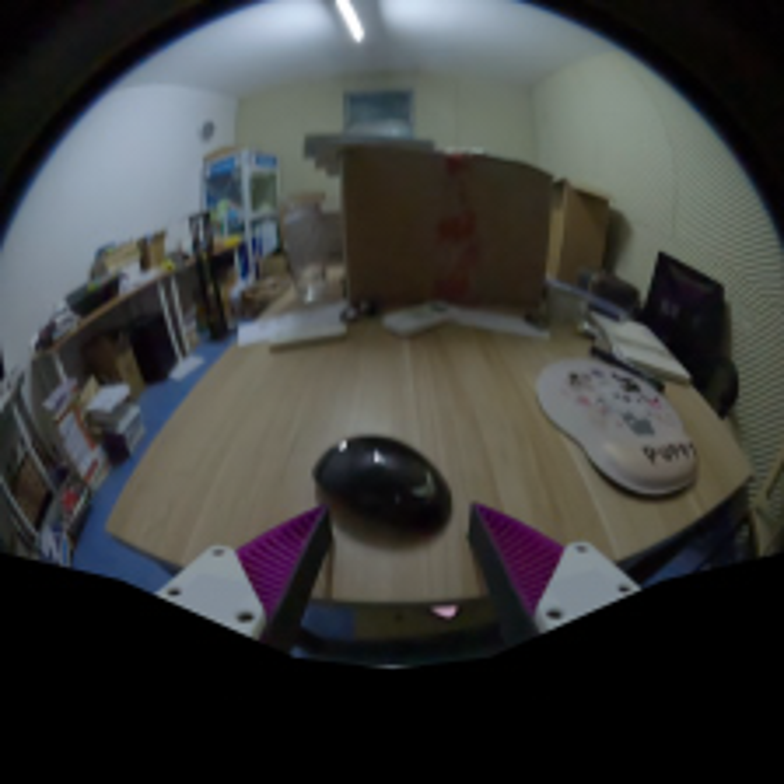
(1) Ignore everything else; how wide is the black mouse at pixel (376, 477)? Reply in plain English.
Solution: The estimated width of the black mouse at pixel (376, 477) is 56 mm.
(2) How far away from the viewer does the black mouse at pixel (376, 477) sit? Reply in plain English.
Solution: The black mouse at pixel (376, 477) sits 201 mm from the camera.
